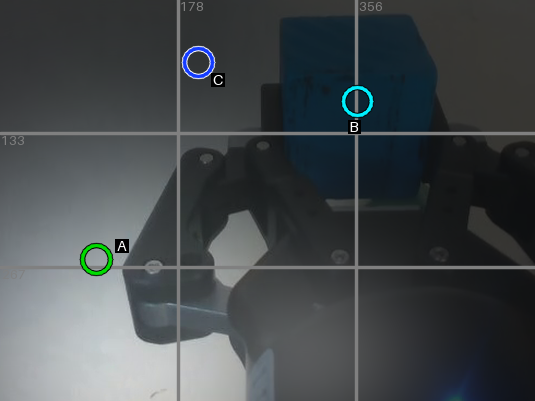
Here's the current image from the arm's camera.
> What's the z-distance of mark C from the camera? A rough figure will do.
382 mm
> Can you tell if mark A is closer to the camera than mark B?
no
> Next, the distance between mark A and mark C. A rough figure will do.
159 mm
